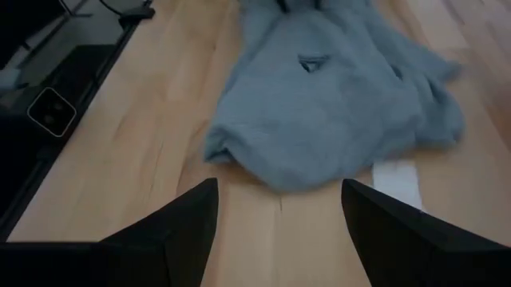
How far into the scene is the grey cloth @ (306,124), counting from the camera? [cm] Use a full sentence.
The distance between the camera and the grey cloth @ (306,124) comes out to 24.0 cm.
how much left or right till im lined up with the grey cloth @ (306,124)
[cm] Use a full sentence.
The horizontal offset in the image from the tool tip to the grey cloth @ (306,124) is 3.5 cm to the right.
